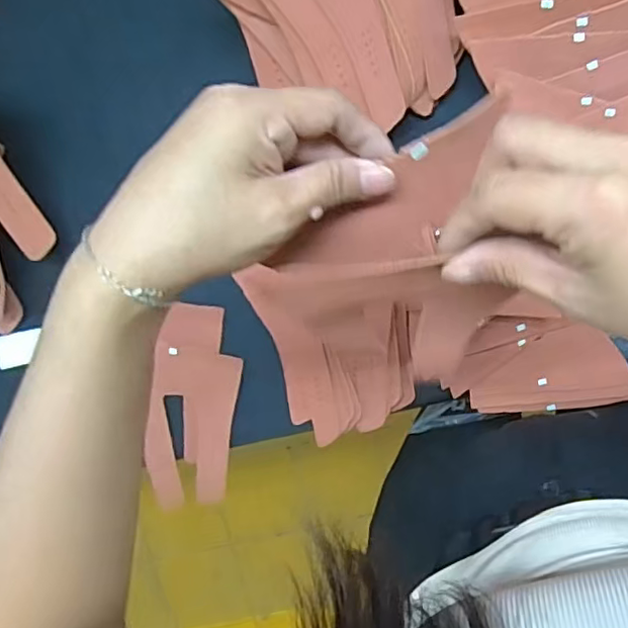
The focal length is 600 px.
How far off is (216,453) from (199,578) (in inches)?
5.00

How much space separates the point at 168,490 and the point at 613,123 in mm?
525

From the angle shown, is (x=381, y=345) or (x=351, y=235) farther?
(x=381, y=345)

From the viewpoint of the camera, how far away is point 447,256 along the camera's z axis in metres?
0.25

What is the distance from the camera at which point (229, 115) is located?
0.24m

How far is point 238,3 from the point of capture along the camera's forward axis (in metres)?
0.49

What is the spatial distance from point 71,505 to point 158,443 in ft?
1.11

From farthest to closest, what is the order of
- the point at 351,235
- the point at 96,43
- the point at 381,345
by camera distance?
the point at 96,43, the point at 381,345, the point at 351,235

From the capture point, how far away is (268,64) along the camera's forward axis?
510mm

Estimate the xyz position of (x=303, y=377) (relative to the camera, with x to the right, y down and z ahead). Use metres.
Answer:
(-0.005, 0.062, 0.571)

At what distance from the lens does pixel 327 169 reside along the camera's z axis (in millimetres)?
266

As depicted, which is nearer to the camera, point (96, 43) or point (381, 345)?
point (381, 345)

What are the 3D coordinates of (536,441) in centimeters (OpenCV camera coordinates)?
(17.4, 10.0, 43.3)

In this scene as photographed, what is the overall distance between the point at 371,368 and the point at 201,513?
226 millimetres

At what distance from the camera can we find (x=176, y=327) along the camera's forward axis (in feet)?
1.96

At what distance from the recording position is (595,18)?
1.442ft

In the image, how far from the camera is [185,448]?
2.007 ft

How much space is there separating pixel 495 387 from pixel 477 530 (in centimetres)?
15.9

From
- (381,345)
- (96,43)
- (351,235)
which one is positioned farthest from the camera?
(96,43)

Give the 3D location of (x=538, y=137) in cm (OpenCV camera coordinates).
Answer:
(8.2, -6.4, 21.0)

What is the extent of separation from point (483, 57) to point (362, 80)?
3.82 inches

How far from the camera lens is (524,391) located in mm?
521
